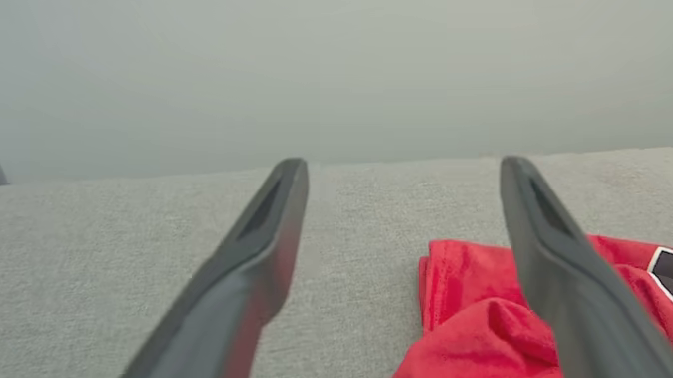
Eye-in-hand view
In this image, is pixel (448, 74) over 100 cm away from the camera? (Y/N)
N
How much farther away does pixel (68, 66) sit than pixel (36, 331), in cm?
Pixel (68, 66) sits 29.4 cm further back.
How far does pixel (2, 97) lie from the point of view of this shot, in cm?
It's about 59.1 cm away.
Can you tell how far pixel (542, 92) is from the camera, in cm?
It's about 66.4 cm away.
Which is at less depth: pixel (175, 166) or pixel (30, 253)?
Should be pixel (30, 253).
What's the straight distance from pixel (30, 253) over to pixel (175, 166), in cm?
My estimate is 34.8 cm.
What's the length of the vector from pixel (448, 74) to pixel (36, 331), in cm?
Close to 52.2 cm.
